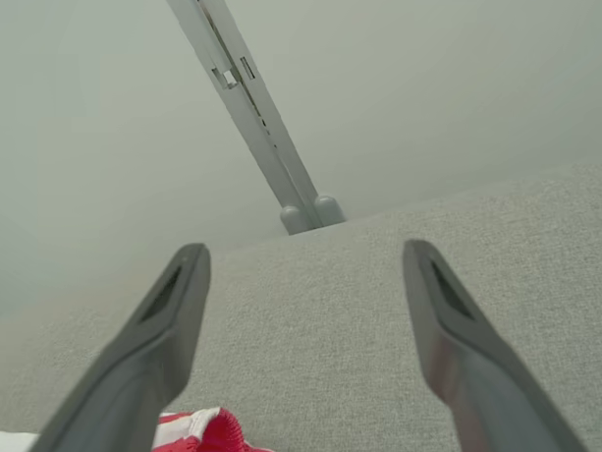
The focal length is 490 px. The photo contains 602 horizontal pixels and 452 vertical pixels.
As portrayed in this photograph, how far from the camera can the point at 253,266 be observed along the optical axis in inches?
19.11

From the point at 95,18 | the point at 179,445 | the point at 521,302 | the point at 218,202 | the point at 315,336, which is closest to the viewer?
the point at 179,445

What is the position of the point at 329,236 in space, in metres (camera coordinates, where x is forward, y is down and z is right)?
(0.483, 0.011, 0.029)

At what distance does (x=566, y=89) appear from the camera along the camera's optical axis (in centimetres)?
66.5

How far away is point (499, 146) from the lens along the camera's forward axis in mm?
728

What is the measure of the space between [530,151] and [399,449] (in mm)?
592

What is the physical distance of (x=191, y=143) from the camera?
0.825m

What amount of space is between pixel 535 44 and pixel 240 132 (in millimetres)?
449

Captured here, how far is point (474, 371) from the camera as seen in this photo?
0.075 metres

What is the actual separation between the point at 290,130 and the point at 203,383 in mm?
499

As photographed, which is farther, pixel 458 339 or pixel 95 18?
pixel 95 18

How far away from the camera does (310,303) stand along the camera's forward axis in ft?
1.277

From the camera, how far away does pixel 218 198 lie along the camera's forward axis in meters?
0.880

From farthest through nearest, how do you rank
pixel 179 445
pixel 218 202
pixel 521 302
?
pixel 218 202 > pixel 521 302 > pixel 179 445

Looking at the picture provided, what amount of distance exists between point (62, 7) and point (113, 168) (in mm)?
281

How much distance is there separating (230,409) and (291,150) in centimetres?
53.2

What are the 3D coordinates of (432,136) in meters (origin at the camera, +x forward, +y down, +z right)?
(0.738, -0.136, 0.200)

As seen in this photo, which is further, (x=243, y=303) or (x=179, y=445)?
(x=243, y=303)

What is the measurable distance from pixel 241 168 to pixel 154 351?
2.517ft

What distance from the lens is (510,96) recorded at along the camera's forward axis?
0.683 m

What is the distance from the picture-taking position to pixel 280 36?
0.695 metres

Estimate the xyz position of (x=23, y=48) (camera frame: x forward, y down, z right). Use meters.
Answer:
(0.780, -0.295, -0.462)

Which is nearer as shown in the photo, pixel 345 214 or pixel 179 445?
pixel 179 445
